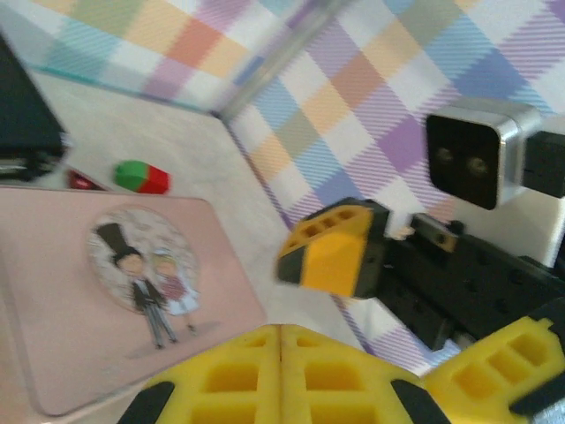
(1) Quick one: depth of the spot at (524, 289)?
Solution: The depth is 14.4 cm.
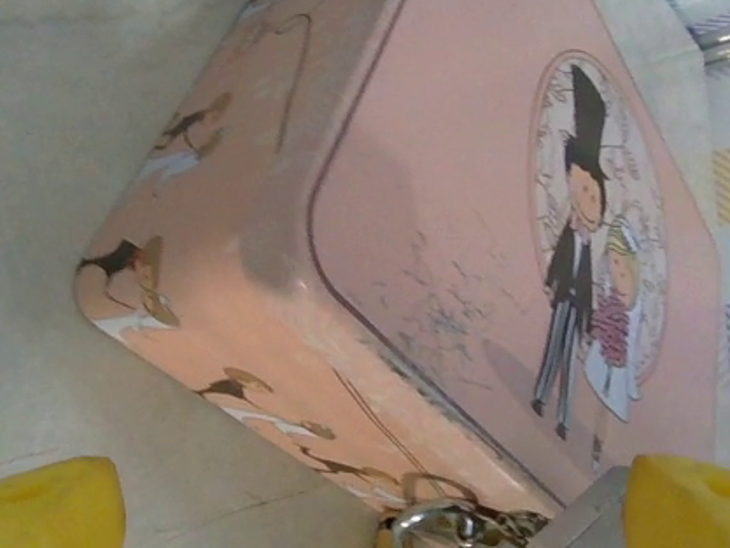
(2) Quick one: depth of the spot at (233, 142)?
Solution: The depth is 15.9 cm.
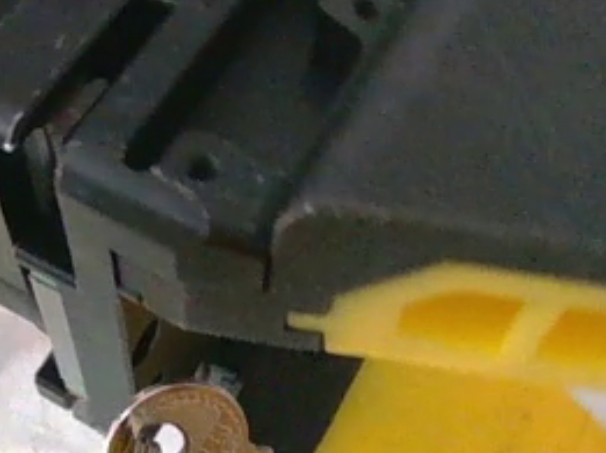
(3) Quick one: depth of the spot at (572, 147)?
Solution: The depth is 7.7 cm.
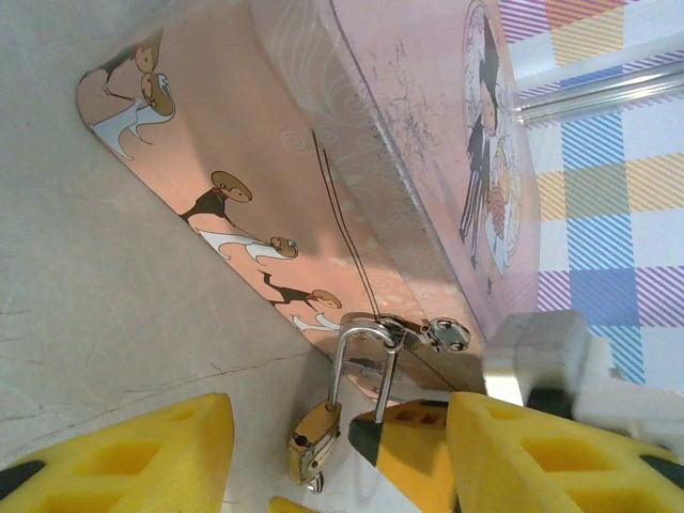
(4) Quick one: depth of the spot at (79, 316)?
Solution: The depth is 11.6 cm.
